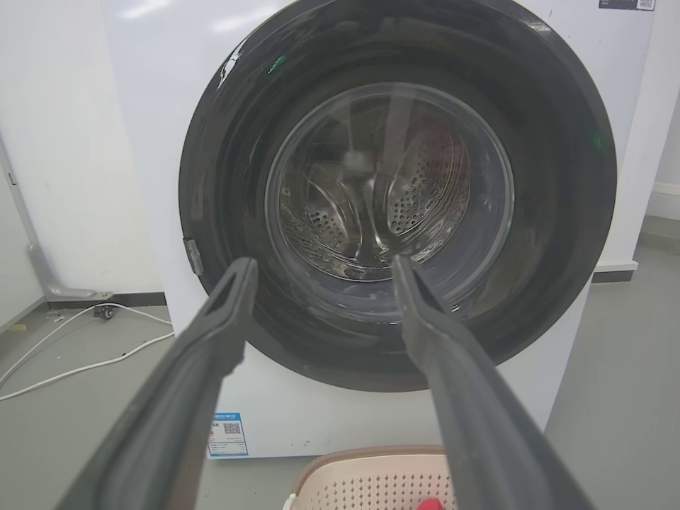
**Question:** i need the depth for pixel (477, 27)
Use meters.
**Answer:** It's about 0.312 meters away.

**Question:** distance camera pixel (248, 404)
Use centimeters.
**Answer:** Looks like 57.4 centimeters.

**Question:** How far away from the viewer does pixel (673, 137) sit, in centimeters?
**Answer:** About 141.1 centimeters.

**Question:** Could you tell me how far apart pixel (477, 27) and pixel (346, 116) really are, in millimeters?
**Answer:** That's roughly 160 millimeters.

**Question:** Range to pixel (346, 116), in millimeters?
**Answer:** 407 millimeters or so.

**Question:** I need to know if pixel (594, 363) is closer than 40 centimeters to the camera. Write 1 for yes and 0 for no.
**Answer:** 0

